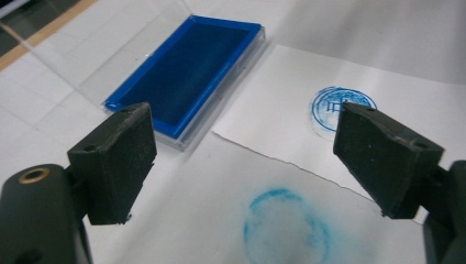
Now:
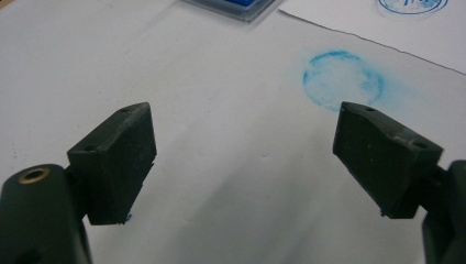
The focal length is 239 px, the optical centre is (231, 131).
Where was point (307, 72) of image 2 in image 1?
[247, 223]
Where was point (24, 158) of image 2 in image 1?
out of view
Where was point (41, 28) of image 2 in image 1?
out of view
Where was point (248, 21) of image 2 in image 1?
[183, 148]
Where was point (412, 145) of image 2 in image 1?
on the gripper
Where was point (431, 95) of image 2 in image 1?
[379, 251]
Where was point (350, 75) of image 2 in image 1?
[293, 225]
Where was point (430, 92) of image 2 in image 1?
[377, 247]
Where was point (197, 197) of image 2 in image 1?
out of view
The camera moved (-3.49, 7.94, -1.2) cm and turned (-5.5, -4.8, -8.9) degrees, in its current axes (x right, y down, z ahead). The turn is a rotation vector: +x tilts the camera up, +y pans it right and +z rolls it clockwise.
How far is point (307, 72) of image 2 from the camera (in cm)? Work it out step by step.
In image 1: (247, 223)
Lens distortion: small
With the camera's turn undone = (247, 223) rotated by (5.5, 4.8, 8.9) degrees = (254, 201)
Parallax in y = 201 - 72 = 129 px
Pixels from centre = 201 - 131 = 70 px
Depth = (focal length × move down - pixels from centre × move ahead) / parallax = (239 × 7.94 - 70 × (-1.2)) / 129 = (1897.66 - (-84)) / 129 = 1981.66 / 129 = 15.4 cm
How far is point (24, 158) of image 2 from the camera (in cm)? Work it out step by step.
In image 1: out of view, so can't triangulate
Estimated depth ≈ 15.6 cm
